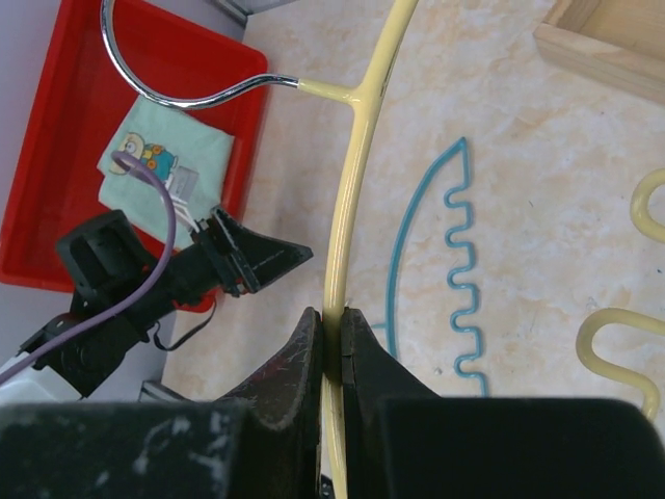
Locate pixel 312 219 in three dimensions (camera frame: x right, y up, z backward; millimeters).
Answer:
(-29, 43, -654)

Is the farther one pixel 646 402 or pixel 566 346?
pixel 566 346

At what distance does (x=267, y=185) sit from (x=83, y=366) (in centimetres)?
39.4

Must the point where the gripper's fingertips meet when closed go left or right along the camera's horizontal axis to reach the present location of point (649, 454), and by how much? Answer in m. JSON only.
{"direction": "right", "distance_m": 0.020}

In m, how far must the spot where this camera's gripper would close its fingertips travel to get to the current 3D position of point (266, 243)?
0.357

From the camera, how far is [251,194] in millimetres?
749

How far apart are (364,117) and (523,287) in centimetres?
38.2

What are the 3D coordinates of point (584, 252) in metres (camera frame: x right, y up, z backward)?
(0.244, -0.003, -0.423)

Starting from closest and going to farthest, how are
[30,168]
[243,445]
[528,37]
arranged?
[243,445] < [528,37] < [30,168]

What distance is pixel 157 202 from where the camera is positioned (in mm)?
721

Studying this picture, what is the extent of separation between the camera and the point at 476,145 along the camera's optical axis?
515 millimetres

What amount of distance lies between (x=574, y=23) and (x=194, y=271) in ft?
1.536

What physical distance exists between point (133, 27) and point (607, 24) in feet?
2.071

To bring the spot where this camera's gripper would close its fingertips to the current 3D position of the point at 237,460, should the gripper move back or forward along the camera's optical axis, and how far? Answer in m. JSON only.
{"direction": "back", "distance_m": 0.115}

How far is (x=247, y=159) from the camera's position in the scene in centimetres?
76.3

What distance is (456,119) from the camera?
0.539 meters

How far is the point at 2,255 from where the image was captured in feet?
1.998

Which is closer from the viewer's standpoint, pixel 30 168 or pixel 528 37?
pixel 528 37

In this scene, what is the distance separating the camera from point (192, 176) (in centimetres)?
50.7

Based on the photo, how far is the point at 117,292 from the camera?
453 millimetres

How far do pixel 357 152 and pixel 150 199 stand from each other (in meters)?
0.660

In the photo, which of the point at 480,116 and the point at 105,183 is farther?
the point at 105,183

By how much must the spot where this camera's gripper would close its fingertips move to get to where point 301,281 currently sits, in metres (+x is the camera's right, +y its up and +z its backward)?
(-0.045, -0.024, -0.494)

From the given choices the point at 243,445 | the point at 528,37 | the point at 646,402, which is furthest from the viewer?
the point at 528,37

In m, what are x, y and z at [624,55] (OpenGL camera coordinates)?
(0.261, 0.173, -0.388)

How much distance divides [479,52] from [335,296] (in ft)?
1.668

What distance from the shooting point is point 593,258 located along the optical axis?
0.417m
